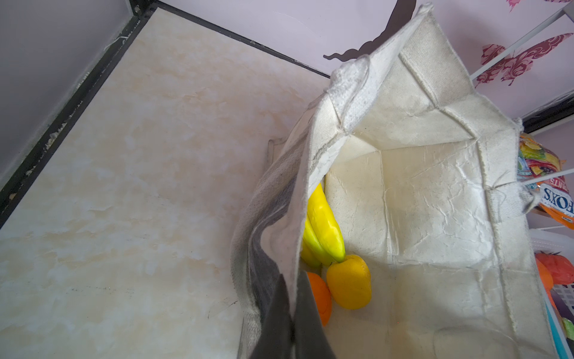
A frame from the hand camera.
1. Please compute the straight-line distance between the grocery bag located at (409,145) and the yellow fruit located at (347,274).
18.9 centimeters
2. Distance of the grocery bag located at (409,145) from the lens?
28.4 centimeters
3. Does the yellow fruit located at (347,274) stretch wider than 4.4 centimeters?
yep
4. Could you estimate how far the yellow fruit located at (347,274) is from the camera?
27.1 centimeters
